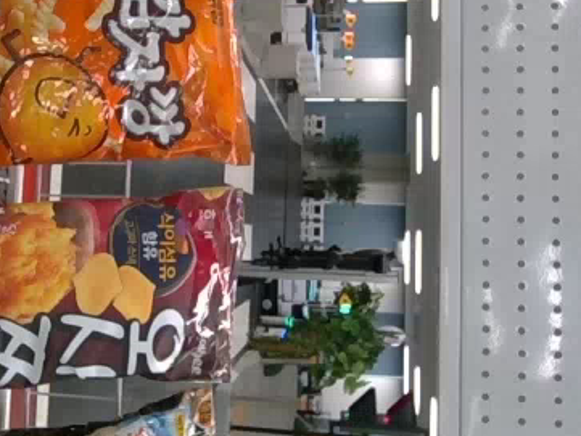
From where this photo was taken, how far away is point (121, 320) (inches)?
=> Point (121, 320) sits 17.0 inches from the camera.
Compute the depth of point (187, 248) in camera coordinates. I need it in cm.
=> The camera is separated from point (187, 248) by 46.5 centimeters.
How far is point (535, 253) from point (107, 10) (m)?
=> Measured in 3D, the distance from point (535, 253) to point (107, 10) is 0.353 meters.
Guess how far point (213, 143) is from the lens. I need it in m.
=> In this image, the depth of point (213, 143) is roughly 0.480 meters.
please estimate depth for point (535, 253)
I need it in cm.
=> Measured from the camera, point (535, 253) is 47.7 centimeters away.
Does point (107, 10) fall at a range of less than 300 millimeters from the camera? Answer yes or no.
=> no
